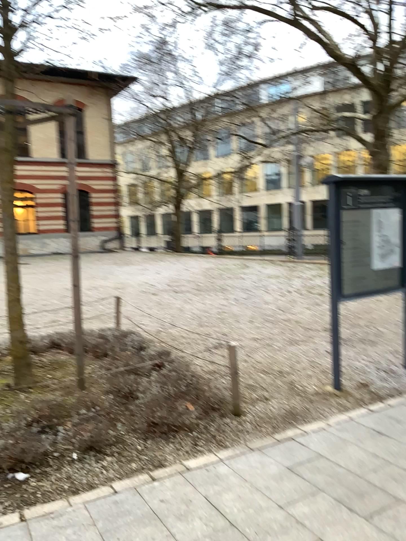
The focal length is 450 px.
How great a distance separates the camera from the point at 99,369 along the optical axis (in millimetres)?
4152

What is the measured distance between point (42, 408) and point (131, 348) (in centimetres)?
142

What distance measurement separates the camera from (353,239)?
4.19 metres

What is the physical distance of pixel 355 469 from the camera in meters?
2.76

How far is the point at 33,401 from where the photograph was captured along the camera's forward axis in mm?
3439

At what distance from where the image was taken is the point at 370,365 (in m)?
4.69

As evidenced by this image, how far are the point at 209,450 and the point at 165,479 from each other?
1.52ft

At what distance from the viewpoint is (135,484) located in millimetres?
2664

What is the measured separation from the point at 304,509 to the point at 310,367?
2443 mm

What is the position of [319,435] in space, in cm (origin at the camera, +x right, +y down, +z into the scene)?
(84, 123, 322)

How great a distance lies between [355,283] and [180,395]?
1920 mm

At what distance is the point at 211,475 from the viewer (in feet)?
8.93

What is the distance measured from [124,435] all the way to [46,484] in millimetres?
641

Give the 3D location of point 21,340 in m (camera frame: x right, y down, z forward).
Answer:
(-1.65, 0.69, 4.08)

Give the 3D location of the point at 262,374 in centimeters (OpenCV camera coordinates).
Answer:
(62, 114, 465)

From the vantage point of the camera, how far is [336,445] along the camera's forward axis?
3061mm

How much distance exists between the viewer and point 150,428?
11.1 ft
